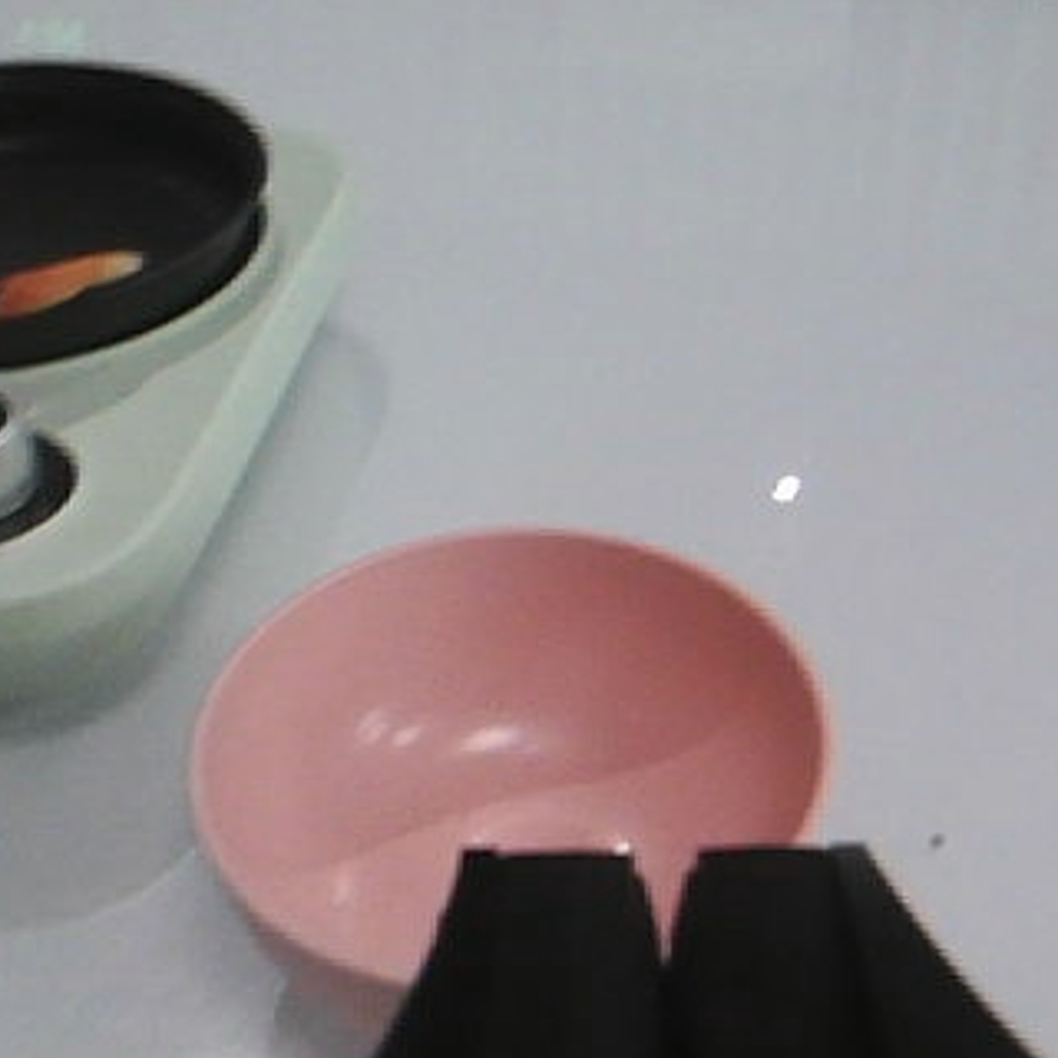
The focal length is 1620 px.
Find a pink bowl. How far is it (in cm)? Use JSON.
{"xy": [500, 686], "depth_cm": 40.4}
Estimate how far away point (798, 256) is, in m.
0.638
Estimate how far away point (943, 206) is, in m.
0.676
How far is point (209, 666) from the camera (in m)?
0.443
